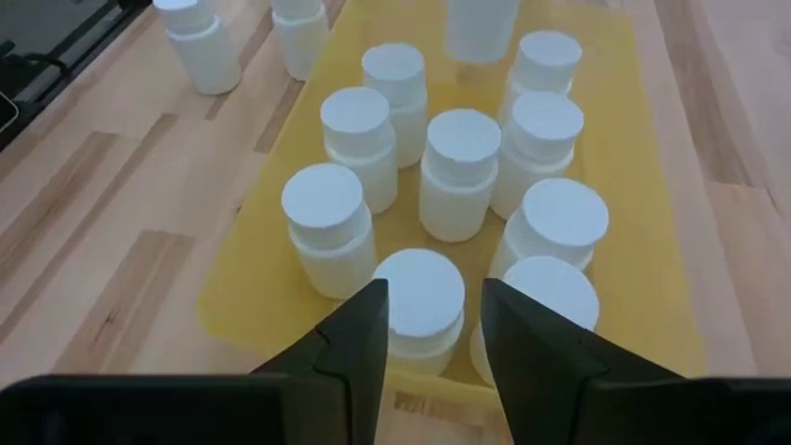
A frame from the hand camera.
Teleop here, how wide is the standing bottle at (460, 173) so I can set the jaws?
About 4 centimetres.
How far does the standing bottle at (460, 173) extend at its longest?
About 7 centimetres.
